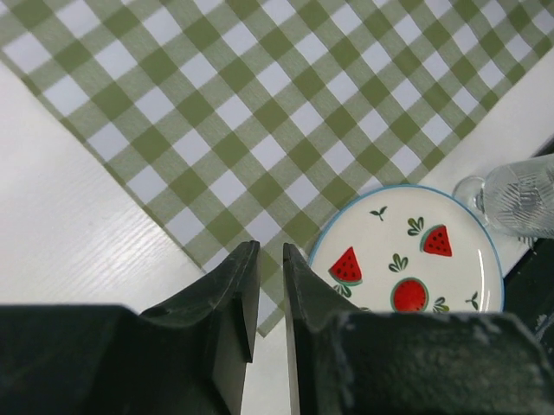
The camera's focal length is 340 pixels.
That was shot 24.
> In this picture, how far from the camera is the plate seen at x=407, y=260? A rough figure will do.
33 centimetres
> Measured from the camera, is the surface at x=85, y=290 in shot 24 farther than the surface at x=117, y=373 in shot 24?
yes
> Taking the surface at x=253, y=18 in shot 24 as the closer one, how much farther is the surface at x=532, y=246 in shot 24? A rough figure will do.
5 centimetres
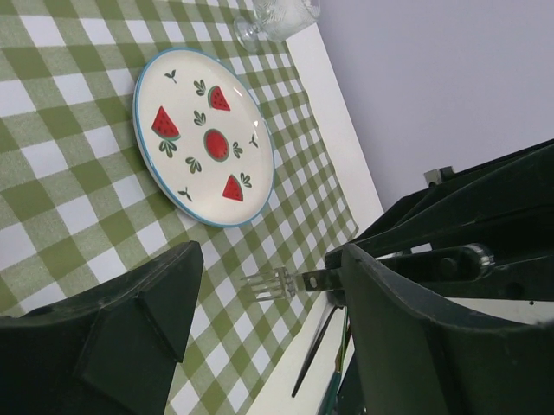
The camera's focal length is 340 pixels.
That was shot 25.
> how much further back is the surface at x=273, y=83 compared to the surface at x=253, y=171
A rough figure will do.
11 centimetres
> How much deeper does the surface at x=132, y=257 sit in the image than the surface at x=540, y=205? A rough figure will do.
15 centimetres
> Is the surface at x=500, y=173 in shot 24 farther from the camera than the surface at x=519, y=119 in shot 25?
no
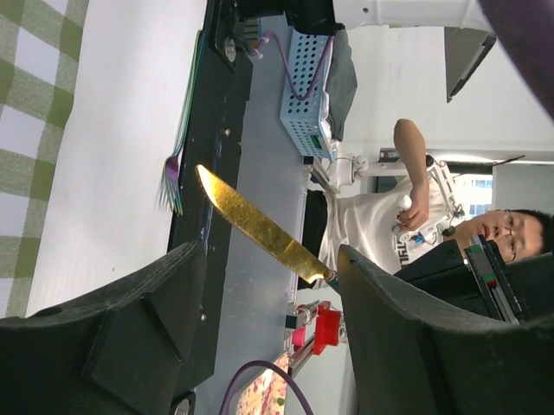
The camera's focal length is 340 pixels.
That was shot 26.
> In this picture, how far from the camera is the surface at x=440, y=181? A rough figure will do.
96 centimetres
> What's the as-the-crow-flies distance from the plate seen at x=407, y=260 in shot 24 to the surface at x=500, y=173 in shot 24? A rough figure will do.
11 centimetres
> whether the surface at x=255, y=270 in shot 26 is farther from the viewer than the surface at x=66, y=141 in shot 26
yes
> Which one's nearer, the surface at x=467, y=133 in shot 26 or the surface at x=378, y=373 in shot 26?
the surface at x=378, y=373 in shot 26
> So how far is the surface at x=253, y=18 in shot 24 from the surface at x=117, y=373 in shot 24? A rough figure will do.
34 centimetres
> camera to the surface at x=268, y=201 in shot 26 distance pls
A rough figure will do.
64 centimetres
